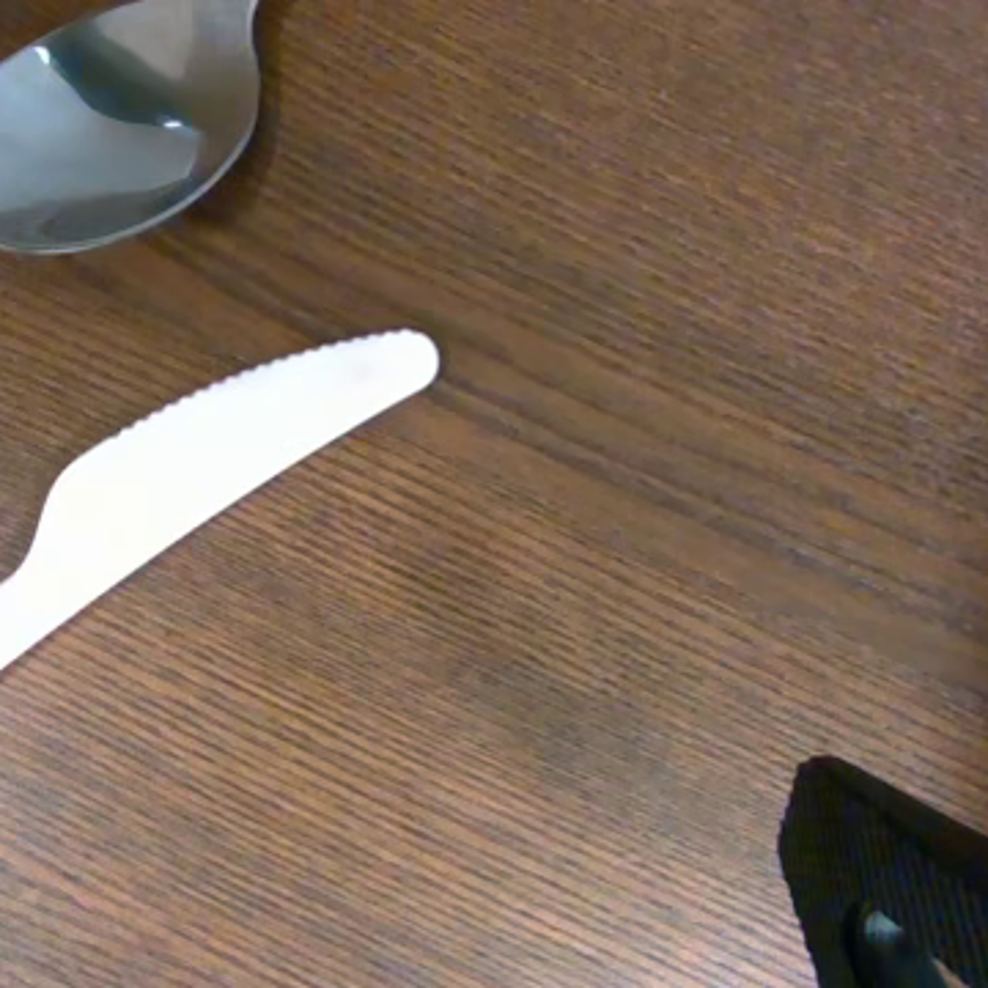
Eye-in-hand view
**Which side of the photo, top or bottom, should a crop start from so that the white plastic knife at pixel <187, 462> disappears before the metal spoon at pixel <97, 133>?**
bottom

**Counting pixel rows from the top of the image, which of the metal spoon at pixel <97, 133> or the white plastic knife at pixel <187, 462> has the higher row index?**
the white plastic knife

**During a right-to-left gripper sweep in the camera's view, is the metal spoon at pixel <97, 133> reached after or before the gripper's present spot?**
after

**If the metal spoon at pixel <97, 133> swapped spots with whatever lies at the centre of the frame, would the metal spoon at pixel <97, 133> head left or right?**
right

